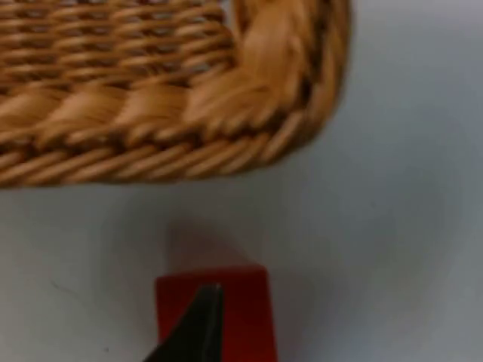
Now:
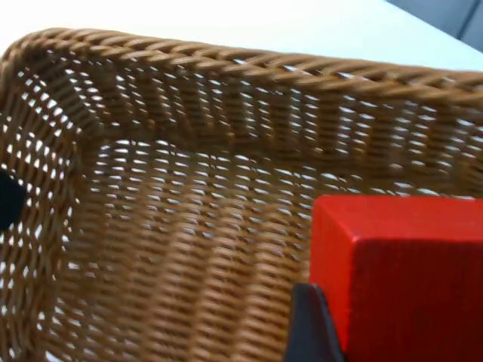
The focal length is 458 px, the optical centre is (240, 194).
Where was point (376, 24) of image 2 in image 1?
out of view
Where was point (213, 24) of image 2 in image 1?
out of view
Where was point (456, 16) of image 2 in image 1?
out of view
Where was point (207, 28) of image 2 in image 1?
out of view
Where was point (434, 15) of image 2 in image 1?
out of view
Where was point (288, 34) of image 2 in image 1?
out of view
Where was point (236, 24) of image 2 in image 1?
out of view
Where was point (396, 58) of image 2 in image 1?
out of view
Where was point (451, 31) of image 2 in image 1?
out of view
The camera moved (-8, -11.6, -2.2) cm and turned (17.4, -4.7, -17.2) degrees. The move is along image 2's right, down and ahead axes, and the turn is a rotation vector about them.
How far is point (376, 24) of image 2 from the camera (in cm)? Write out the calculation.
Match in image 1: out of view, so can't triangulate
Estimated depth ≈ 42.5 cm
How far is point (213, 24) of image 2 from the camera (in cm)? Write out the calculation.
Match in image 1: out of view, so can't triangulate
Estimated depth ≈ 42.1 cm
